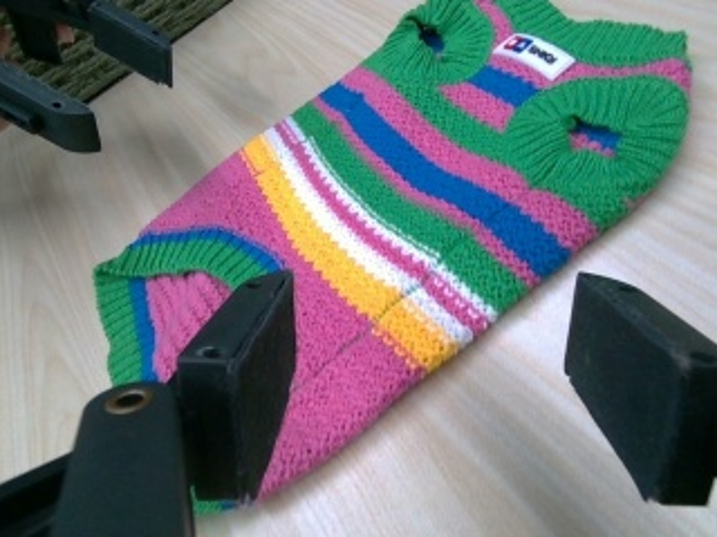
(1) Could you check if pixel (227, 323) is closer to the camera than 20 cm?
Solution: Yes.
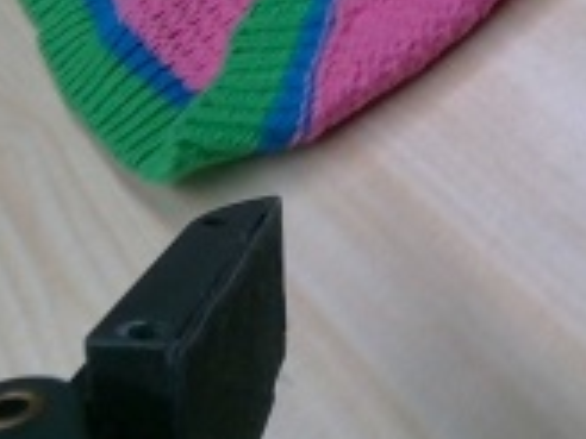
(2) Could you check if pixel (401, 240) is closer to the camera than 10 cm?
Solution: No.
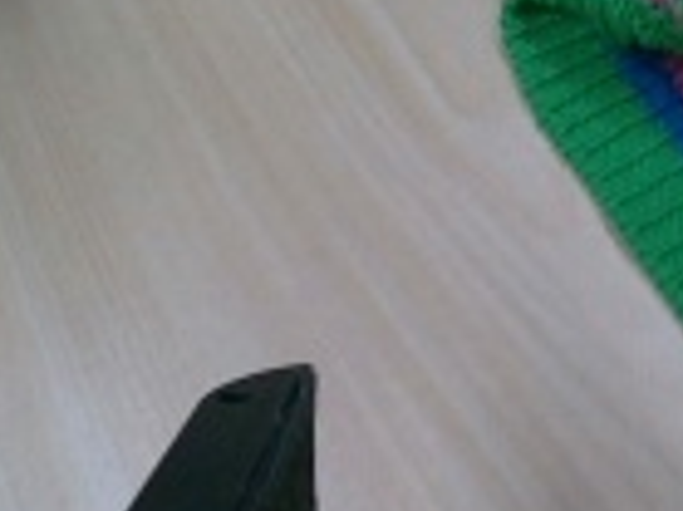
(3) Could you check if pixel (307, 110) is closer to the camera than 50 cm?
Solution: Yes.
